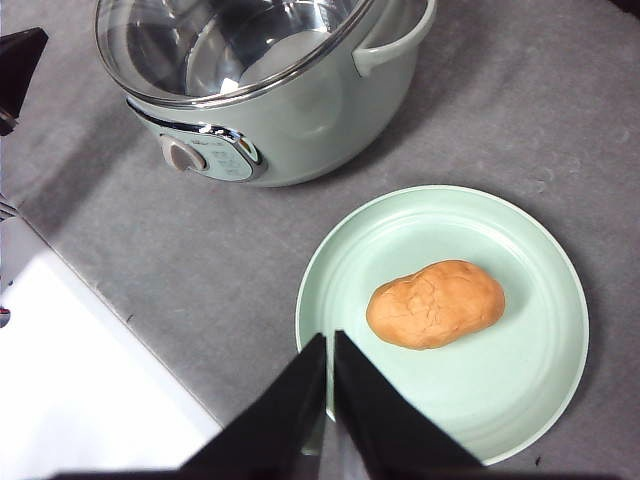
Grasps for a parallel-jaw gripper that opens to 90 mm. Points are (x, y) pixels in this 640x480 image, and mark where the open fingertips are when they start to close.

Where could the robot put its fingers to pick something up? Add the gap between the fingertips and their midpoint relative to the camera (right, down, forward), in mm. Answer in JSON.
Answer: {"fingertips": [[417, 264], [453, 362]], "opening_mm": 73, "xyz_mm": [75, 51, 320]}

